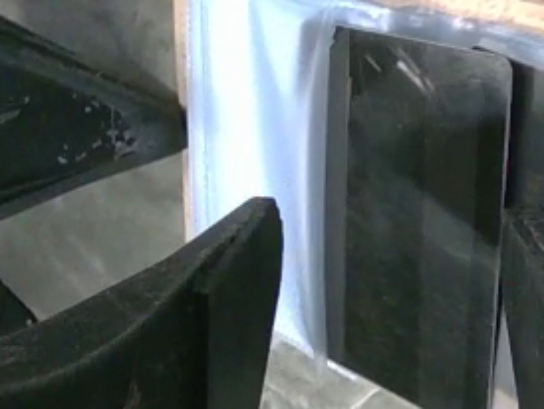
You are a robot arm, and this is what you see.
What distance separates the credit card at (417, 229) from the camera, in inches? Answer: 7 inches
Would you say the point at (296, 396) is behind the point at (288, 44), depth-wise, from the camera's view? Answer: Yes
Estimate how far the point at (334, 42) lies from the credit card at (417, 229) in the physical scene. Answer in inches. Answer: 2 inches
Where along the depth axis is the point at (449, 18), counting from the camera, in inches? Answer: 6 inches
I'm wondering how far the point at (322, 384) is from the point at (288, 44). Answer in inches. Answer: 4 inches
What's the straight distance from the point at (296, 396) over to the point at (449, 18), in inches? Answer: 5 inches
